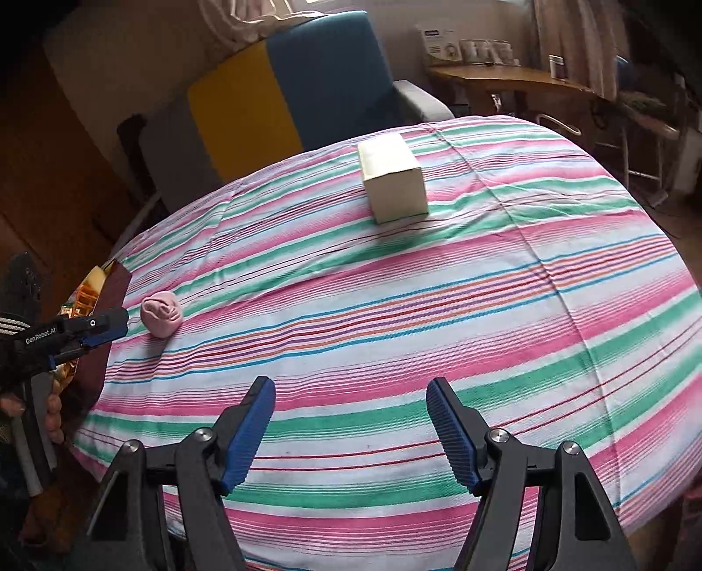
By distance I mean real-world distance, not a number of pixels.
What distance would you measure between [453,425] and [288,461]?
107 mm

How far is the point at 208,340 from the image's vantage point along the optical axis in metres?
0.22

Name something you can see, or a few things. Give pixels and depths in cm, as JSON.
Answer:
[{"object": "cream box", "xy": [394, 180], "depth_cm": 20.7}]

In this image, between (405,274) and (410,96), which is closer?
(405,274)

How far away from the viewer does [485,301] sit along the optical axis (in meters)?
0.17

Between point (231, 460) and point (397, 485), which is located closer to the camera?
point (231, 460)

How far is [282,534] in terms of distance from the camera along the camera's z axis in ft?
0.37

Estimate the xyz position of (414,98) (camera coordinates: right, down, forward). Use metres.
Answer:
(0.161, -0.528, 0.513)

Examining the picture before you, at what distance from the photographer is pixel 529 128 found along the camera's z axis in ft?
0.95

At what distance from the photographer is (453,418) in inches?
3.27

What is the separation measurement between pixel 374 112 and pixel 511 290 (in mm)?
871

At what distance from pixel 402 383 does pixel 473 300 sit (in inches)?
2.89

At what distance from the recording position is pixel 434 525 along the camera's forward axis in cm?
9.9

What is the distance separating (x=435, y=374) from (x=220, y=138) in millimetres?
1104

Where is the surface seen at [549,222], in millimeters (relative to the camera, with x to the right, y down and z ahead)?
(176, -76, 182)

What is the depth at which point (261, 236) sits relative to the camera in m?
0.30

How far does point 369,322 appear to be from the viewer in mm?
185

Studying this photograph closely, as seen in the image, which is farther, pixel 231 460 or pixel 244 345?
pixel 244 345
